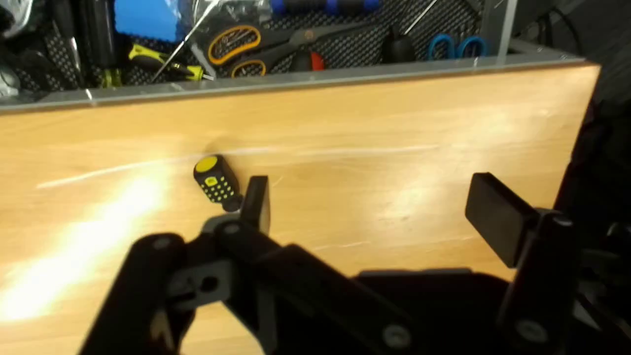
Q: I'm trying to figure out if the surface at [531, 217] or the surface at [399, 118] is closer to the camera. Which?
A. the surface at [399, 118]
B. the surface at [531, 217]
A: B
Q: I'm trying to figure out if the surface at [159, 73] or the surface at [430, 89] is closer to the camera. Which?
A. the surface at [430, 89]
B. the surface at [159, 73]
A: A
Q: At what distance from the camera does the surface at [546, 97] appear?
A. 351mm
B. 71mm
C. 206mm
D. 121mm
A: A
Q: How far would I have to move to get from the surface at [201, 178] to the surface at [531, 217] in a straight line?
A. 263mm
B. 561mm
A: A
Q: The surface at [430, 89] is how far from the surface at [159, 73]?
A. 287mm
B. 1380mm
C. 629mm
D. 3029mm
A: A
